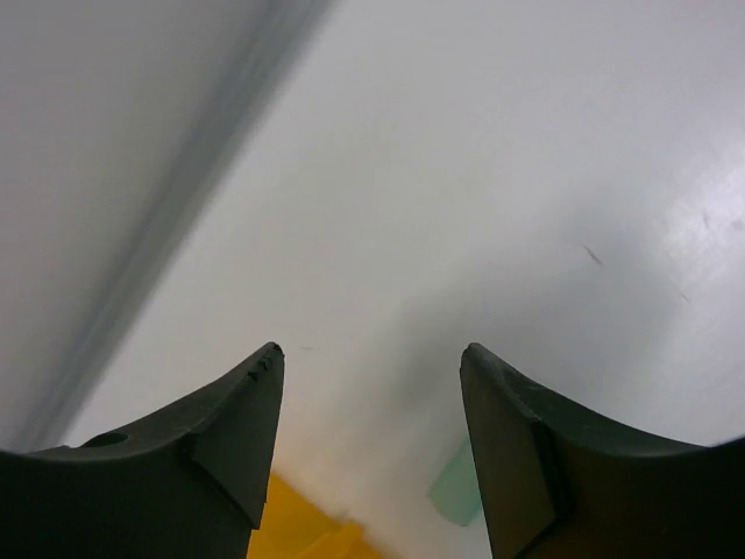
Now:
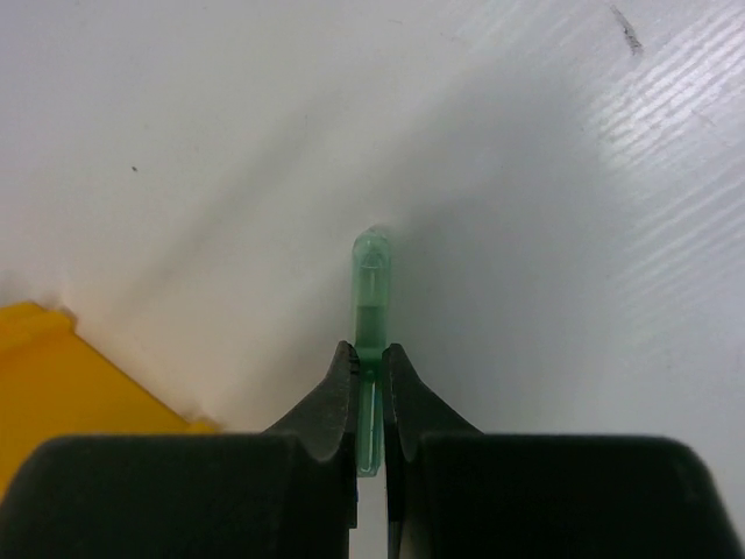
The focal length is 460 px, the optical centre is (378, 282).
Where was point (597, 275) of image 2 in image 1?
[616, 398]
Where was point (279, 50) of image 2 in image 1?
[406, 279]
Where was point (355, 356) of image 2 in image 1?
on the gripper
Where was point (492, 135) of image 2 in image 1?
[536, 319]
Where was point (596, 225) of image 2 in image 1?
[608, 367]
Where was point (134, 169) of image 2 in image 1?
[317, 349]
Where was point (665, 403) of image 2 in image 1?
hidden
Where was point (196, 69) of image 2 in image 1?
[357, 291]
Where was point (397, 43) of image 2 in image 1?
[474, 273]
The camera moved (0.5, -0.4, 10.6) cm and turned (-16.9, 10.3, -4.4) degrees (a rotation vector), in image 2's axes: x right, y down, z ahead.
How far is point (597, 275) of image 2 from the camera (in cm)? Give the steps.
Same point in image 1: (616, 398)
Lens distortion: small
Without the rotation = (616, 398) rotated by (16.9, -10.3, 4.4) degrees = (510, 270)
Shift in x = 510 − 597 = -87 px
Pixels from centre = 510 − 378 = 132 px
Depth = (focal length × move right − pixels from centre × move ahead) ÷ shift = (460 × 0.5 − 132 × 10.6) ÷ (-87) = (230 − 1399.2) ÷ (-87) = -1169.2 ÷ (-87) = 13.4 cm
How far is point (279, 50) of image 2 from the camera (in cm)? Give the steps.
Same point in image 1: (406, 279)
Lens distortion: small
Without the rotation = (406, 279) rotated by (16.9, -10.3, 4.4) degrees = (327, 137)
Shift in y = 137 − 50 = 87 px
Pixels from centre = 137 − 282 = -145 px
Depth = (focal length × move down − pixels from centre × move ahead) ÷ shift = (460 × (-0.4) − (-145) × 10.6) ÷ 87 = (-184 − (-1537)) ÷ 87 = 1353 ÷ 87 = 15.6 cm
